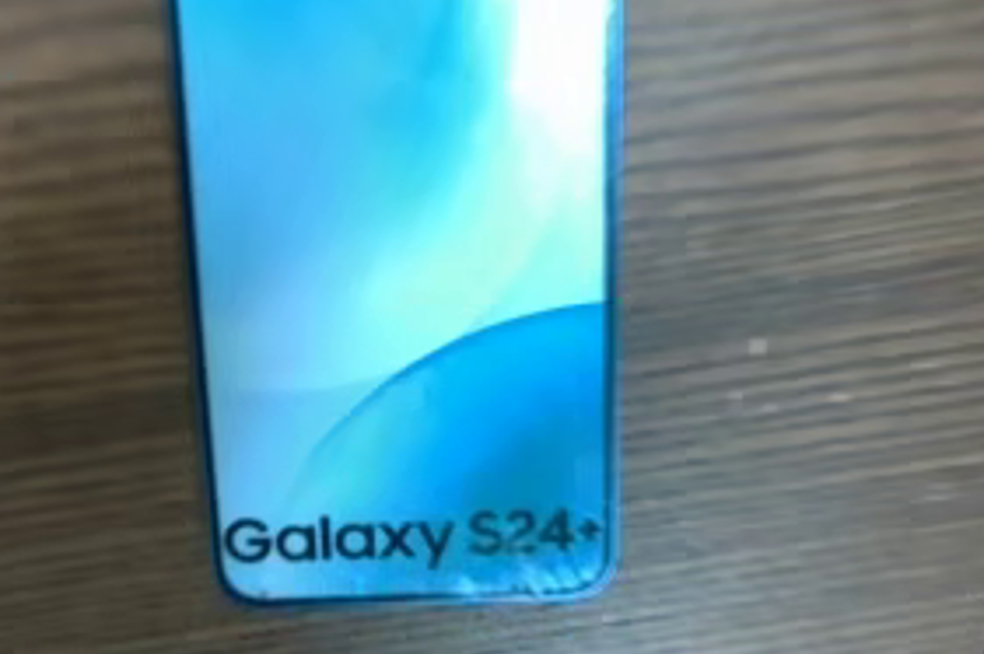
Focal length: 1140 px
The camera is 0.20 m above the tabletop.
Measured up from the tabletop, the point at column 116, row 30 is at 0.00 m.
